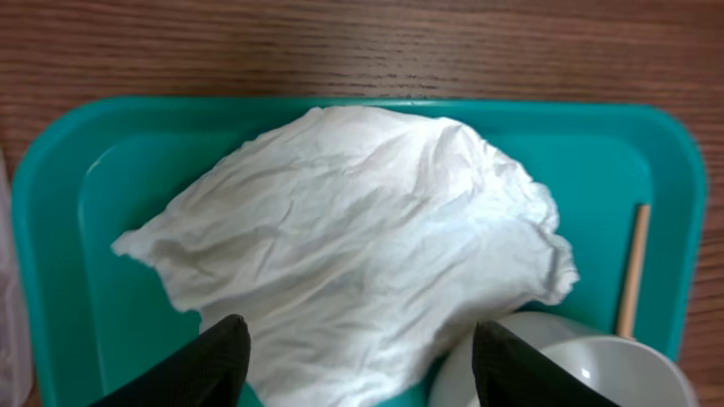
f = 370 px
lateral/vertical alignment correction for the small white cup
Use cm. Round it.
right 12, down 7

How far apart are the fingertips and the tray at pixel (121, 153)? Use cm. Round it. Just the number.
13

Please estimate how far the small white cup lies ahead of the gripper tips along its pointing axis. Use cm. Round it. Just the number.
5

